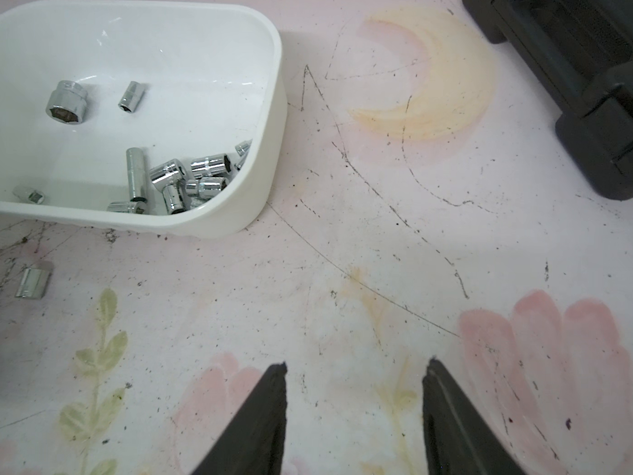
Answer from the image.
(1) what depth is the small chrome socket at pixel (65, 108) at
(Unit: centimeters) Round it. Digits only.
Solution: 27
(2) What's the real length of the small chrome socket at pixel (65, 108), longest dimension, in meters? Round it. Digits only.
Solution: 0.04
